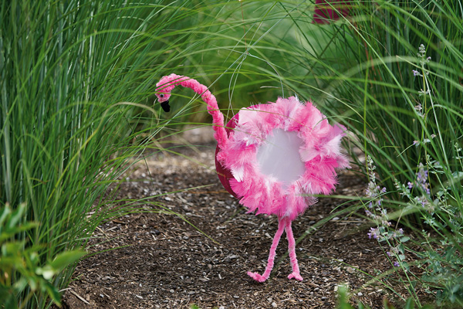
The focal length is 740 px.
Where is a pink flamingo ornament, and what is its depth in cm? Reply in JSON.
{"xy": [272, 157], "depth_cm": 145.3}
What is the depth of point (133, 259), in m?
1.581
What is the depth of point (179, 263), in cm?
160.2
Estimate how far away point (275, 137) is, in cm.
146.4
